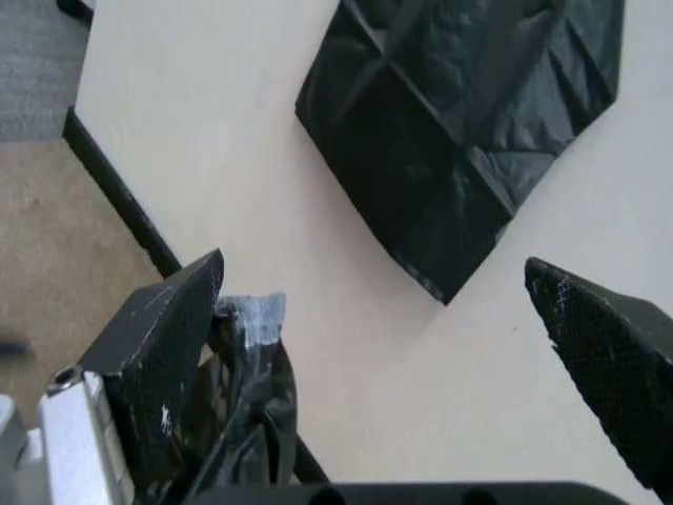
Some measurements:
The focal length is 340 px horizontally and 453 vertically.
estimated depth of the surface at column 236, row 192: 22.6 inches.
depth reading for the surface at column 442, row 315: 18.6 inches.
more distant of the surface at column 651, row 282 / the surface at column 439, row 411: The surface at column 439, row 411.
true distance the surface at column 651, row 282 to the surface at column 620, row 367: 15.5 inches.
